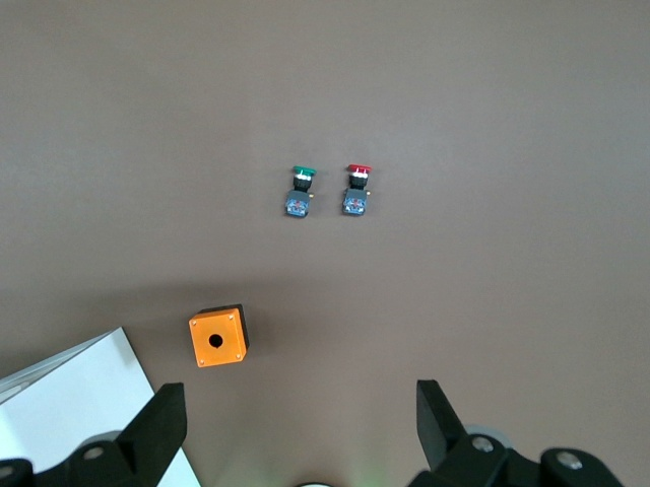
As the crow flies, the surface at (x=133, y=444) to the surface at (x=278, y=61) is 24 in.
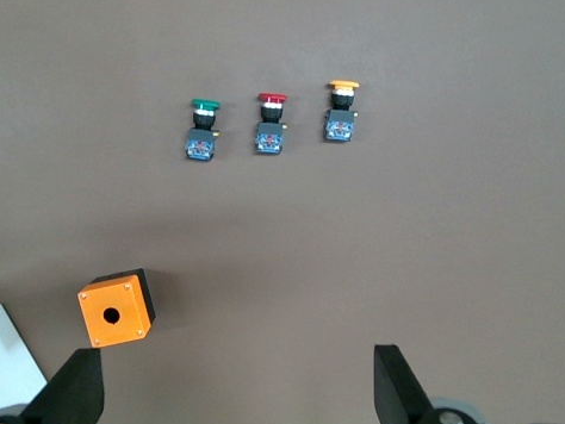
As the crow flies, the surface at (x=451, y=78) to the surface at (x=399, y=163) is 5 in.
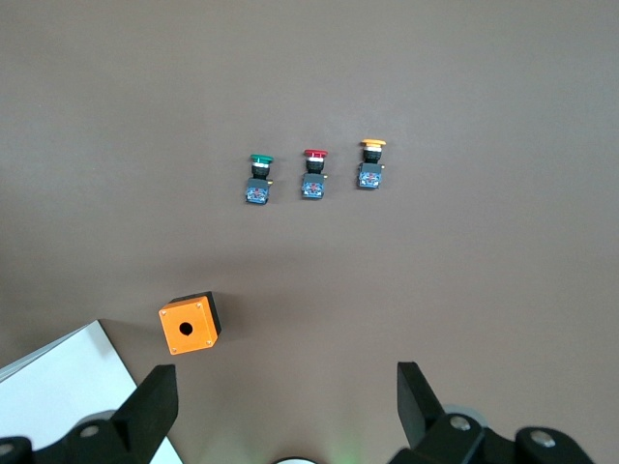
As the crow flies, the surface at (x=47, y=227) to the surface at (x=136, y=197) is 7 in.
